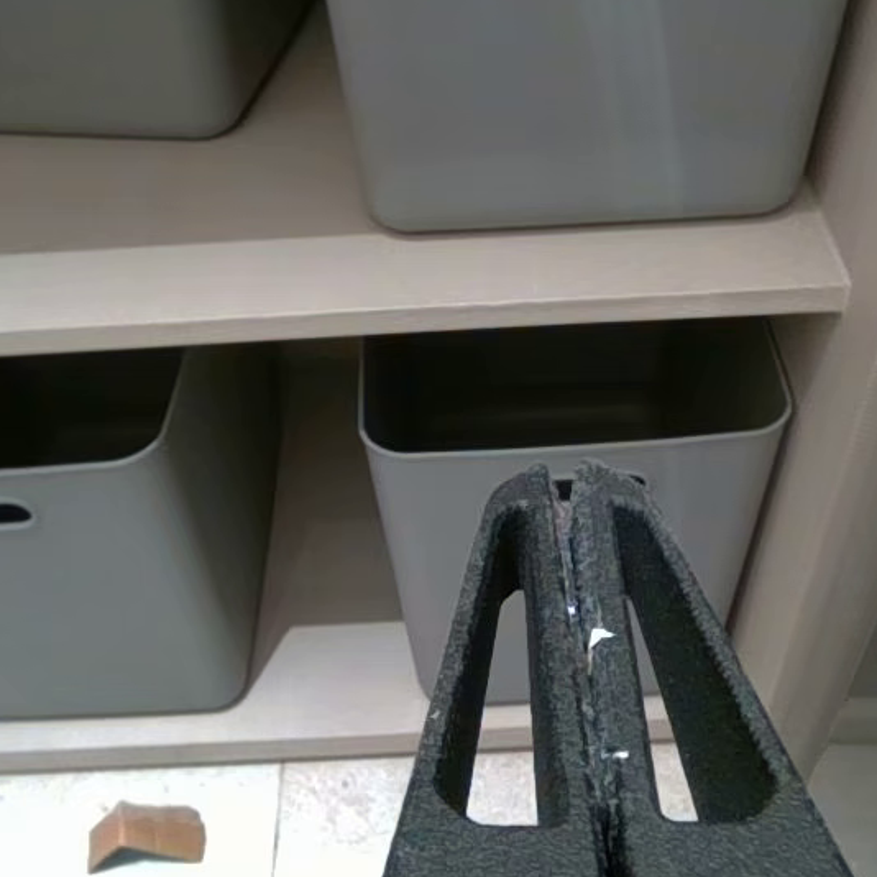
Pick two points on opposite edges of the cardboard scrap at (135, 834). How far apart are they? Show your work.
True size: about 8.8 cm
Endpoints: (89, 839), (203, 828)
Size in pixels = sqrt((203 - 89)^2 + (839 - 828)^2) = 115 px
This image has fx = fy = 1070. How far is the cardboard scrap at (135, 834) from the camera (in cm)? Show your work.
Depth = focal length * true size / size in pixels = 1070 * 8.8 / 115 = 81.9 cm
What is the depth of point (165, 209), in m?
0.59
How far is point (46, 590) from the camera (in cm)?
70.5
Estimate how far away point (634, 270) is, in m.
0.53
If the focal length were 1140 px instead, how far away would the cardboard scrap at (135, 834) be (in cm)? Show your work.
Depth = focal length * true size / size in pixels = 1140 * 8.8 / 115 = 87.2 cm
